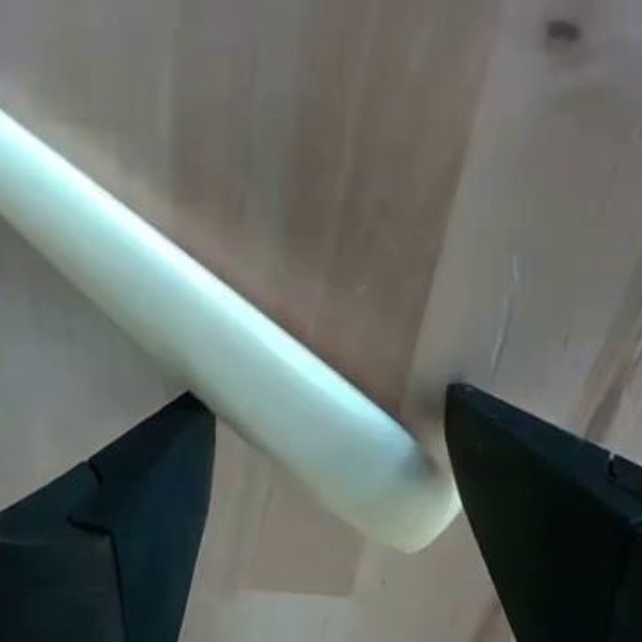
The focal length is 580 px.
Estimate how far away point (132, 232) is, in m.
0.086
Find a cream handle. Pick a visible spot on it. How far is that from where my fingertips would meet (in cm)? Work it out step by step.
Where the fingertips would meet: at (344, 417), depth ≈ 10.9 cm
Cream handle: at (261, 380), depth ≈ 9.3 cm
Ahead = object depth − fingertip depth = 9.3 − 10.9 = -1.6 cm
Right of the fingertips ≈ -1.5 cm
Down from the fingertips ≈ -0.9 cm
Straight-line distance = √(ahead² + right² + down²) = √((-1.6)² + (-1.5)² + (-0.9)²) = 2.4 cm
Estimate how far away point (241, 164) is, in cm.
8.6
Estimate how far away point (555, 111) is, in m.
0.082
